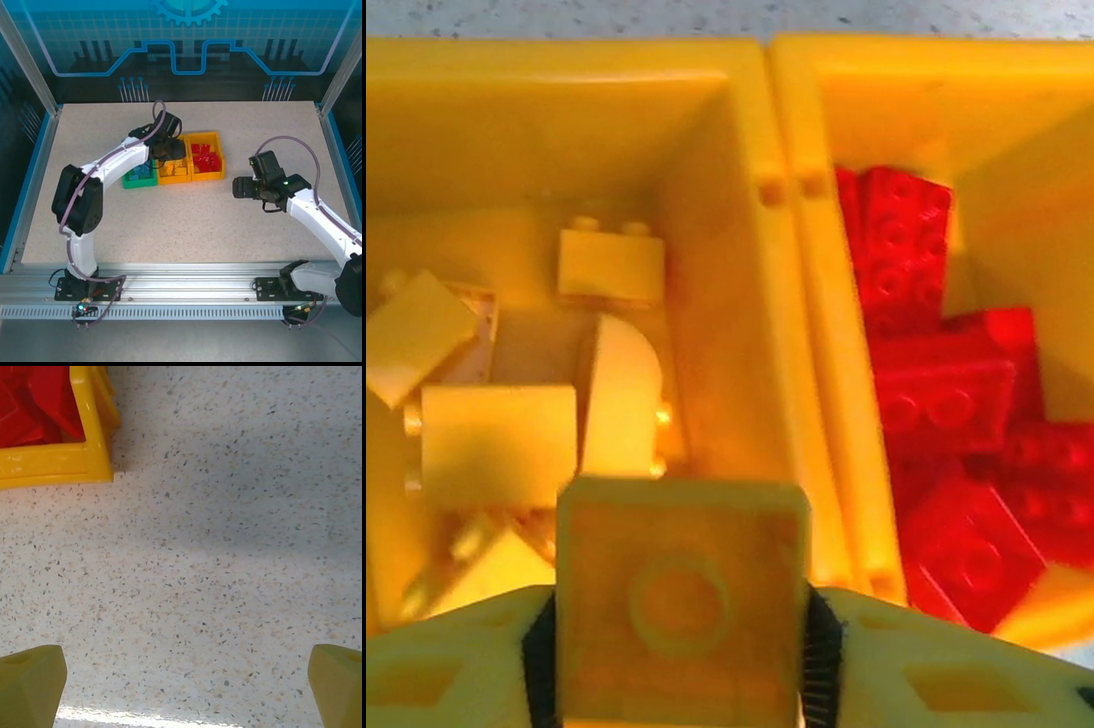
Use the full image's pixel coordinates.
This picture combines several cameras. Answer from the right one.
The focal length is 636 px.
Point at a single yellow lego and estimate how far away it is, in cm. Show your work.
Position in the image: (680, 564)
Endpoints: (557, 599), (803, 610)
Size in pixels = √((803 - 557)² + (610 - 599)²) = 246 px
True size ≈ 3.1 cm
Distance = focal length · true size / size in pixels = 636 · 3.1 / 246 = 8.0 cm
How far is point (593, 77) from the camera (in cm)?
12.7
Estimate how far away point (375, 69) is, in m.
0.116
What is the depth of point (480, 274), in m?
0.189
